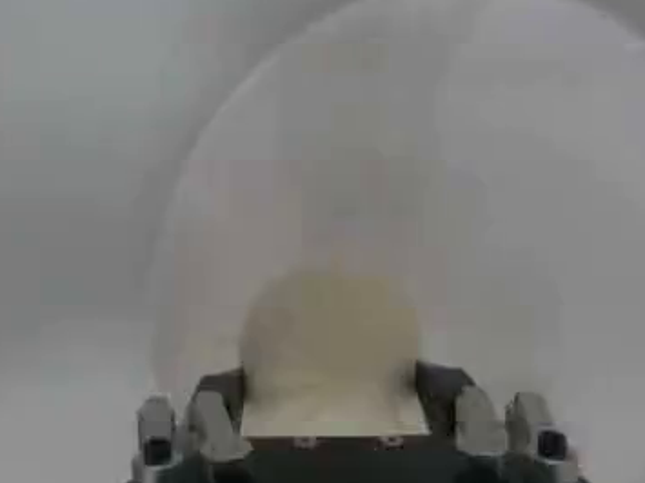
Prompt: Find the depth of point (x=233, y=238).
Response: 0.277 meters

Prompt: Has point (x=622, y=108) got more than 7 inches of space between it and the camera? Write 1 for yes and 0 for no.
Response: 1

